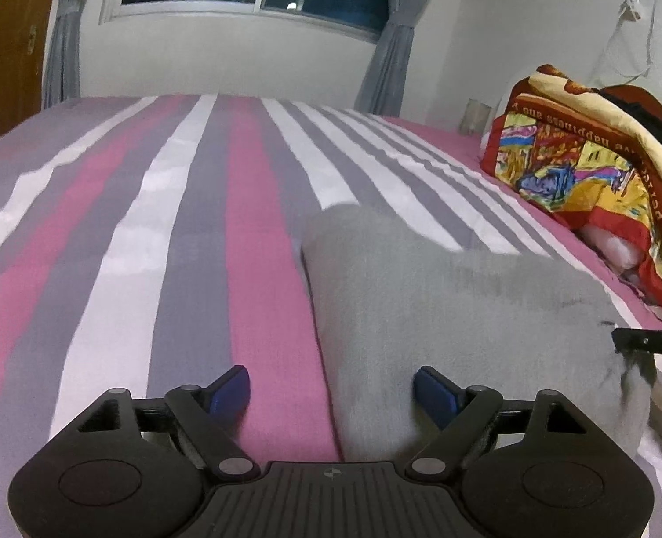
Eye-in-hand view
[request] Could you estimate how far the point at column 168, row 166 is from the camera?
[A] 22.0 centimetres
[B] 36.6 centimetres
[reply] [B] 36.6 centimetres
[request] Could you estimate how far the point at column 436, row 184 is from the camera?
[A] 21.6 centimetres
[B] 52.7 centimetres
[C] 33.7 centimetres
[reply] [B] 52.7 centimetres
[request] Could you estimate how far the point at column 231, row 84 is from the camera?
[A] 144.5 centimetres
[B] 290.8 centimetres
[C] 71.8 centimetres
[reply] [A] 144.5 centimetres
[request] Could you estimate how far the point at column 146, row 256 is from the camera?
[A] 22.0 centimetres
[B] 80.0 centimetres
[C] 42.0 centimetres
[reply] [A] 22.0 centimetres
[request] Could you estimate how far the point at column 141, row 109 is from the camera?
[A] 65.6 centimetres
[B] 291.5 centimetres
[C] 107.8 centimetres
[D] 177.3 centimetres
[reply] [A] 65.6 centimetres
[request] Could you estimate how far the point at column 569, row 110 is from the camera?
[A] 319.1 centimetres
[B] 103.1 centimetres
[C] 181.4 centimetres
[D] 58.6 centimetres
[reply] [D] 58.6 centimetres
